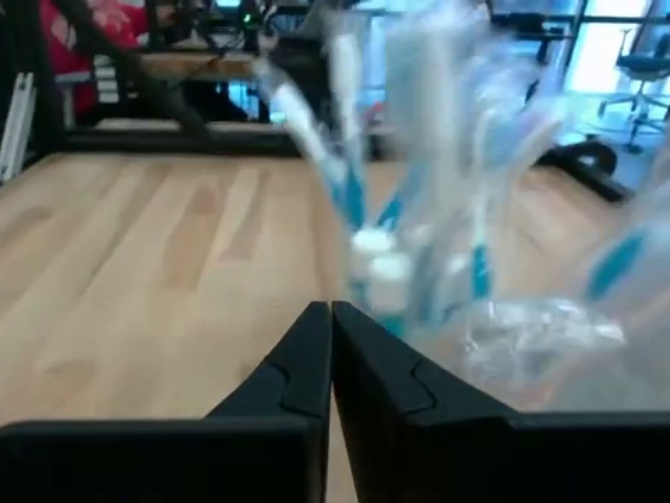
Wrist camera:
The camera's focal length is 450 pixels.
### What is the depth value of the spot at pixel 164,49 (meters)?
1.588 m

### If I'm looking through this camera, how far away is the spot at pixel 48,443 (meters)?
0.032 m

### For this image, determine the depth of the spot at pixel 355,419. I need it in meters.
0.084 m

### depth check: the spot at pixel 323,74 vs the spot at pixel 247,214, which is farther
the spot at pixel 323,74

